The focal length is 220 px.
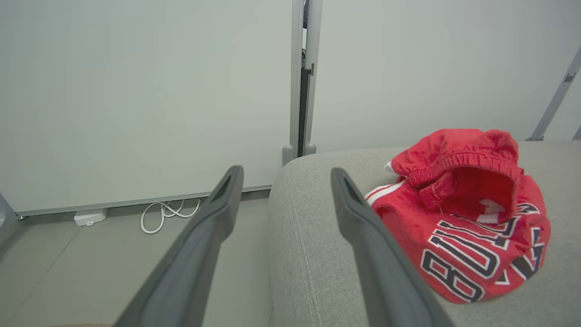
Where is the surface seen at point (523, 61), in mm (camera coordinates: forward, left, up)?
(734, -831, 356)

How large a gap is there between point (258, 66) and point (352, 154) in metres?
0.355

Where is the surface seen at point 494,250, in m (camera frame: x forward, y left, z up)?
(0.190, -0.184, -0.079)

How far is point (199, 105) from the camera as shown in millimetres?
629

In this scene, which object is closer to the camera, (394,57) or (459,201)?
(459,201)

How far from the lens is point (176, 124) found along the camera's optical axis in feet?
2.107

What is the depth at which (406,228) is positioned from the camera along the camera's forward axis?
0.227 meters

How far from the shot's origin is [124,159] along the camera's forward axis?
26.09 inches

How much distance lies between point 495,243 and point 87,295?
0.835 metres

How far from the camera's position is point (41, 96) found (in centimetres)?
53.3

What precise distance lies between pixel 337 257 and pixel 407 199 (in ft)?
0.348

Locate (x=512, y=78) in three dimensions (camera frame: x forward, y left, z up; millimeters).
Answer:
(768, -818, 303)

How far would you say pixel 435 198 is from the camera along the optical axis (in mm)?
231

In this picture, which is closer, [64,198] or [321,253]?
[321,253]

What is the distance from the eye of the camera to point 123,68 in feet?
1.785

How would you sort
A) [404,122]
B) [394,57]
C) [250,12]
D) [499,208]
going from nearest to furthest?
[499,208], [250,12], [394,57], [404,122]

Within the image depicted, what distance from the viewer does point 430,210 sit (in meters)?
0.240

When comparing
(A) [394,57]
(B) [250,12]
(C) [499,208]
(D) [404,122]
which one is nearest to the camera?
(C) [499,208]

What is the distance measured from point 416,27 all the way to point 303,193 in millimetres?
605

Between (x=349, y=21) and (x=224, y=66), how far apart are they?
14.03 inches

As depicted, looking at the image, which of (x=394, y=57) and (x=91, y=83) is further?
(x=394, y=57)

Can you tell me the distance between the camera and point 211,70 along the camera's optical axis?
58.9 centimetres

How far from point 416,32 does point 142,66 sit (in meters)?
0.755
